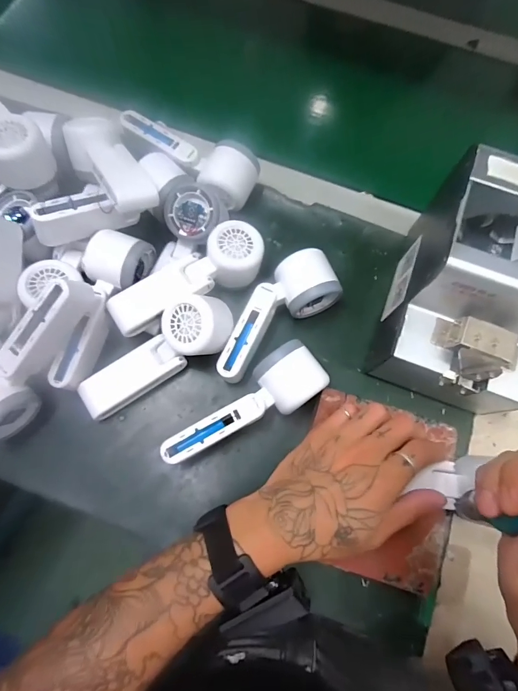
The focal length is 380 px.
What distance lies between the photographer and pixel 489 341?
307 millimetres

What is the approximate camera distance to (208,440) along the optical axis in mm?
341

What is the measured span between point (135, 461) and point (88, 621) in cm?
13.1

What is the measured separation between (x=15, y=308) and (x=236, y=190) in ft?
0.826

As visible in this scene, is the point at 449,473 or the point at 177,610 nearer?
the point at 177,610

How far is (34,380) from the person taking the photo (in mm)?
357

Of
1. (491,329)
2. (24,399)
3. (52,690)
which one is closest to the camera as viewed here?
(52,690)

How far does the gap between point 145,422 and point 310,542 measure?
19.9cm

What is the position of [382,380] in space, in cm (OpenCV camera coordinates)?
(13.0, 3.7, 39.8)

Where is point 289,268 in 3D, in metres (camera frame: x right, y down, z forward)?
(0.031, -0.078, 0.386)

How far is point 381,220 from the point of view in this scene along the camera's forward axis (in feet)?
1.472

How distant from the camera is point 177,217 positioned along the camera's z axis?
1.278 feet

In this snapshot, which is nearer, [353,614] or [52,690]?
[52,690]

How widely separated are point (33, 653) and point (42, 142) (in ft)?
1.417

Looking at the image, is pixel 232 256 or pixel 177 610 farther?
pixel 232 256

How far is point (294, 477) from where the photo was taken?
0.988 feet

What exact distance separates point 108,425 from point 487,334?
35.4 cm

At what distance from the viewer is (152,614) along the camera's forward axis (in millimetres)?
268

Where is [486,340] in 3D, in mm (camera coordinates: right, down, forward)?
(185, -4, 307)

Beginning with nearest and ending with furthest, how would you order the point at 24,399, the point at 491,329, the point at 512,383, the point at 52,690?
the point at 52,690 < the point at 491,329 < the point at 24,399 < the point at 512,383

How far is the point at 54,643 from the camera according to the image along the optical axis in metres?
0.268

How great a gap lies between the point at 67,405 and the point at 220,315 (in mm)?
174

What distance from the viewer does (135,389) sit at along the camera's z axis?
37.1cm
